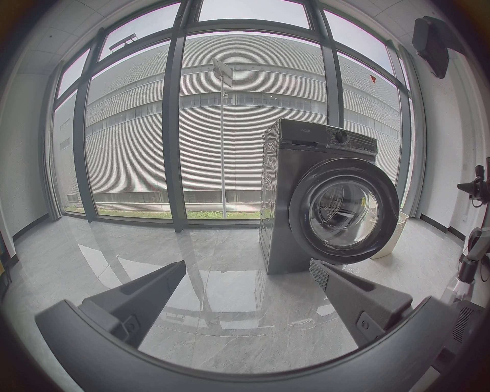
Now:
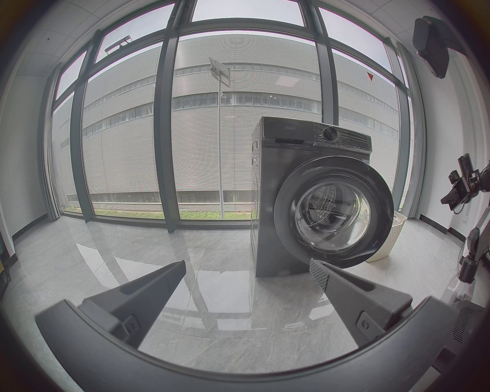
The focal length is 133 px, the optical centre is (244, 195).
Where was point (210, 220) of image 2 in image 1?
[218, 220]
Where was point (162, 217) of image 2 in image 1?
[167, 216]
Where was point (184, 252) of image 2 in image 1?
[192, 252]
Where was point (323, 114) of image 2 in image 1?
[328, 116]
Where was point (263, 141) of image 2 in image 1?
[281, 143]
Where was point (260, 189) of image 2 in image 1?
[276, 189]
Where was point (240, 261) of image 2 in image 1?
[250, 260]
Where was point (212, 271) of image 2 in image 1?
[224, 270]
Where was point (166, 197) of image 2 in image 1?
[174, 197]
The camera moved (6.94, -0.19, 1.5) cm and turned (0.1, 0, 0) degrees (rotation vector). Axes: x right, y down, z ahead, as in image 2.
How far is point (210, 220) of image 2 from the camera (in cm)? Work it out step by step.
In image 1: (218, 220)
Lens distortion: small
With the camera's turn undone = (218, 220) rotated by (-0.1, 0, 0) degrees = (218, 220)
Parallax in x = 218 - 210 = 8 px, too small to triangulate
Depth ≈ 126.9 cm
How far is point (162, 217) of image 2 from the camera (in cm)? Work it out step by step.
In image 1: (167, 216)
Lens distortion: too large to triangulate
Depth ≈ 125.6 cm
